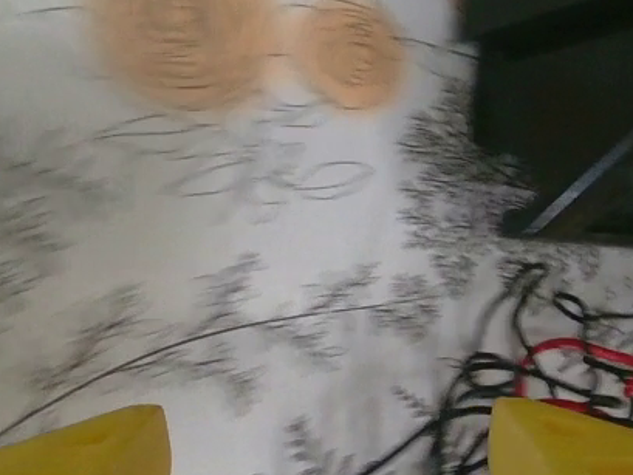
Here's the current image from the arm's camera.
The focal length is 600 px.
Prompt: Tell which is farther away: pixel <361, 2> or pixel <186, 64>.
Options: pixel <186, 64> | pixel <361, 2>
Response: pixel <361, 2>

Prompt: what is distance of pixel <253, 392> to the camera
Options: 0.135 meters | 0.092 meters
Response: 0.135 meters

Prompt: How far from the camera would you say pixel <161, 20> is?
Options: 0.120 meters | 0.215 meters
Response: 0.120 meters

Prompt: Please report the distance between the lens and pixel <253, 423>.
Options: 0.277 meters | 0.135 meters
Response: 0.135 meters

Prompt: Distance of pixel <106, 112> from camera < 0.22 meters?
Options: No | Yes
Response: Yes

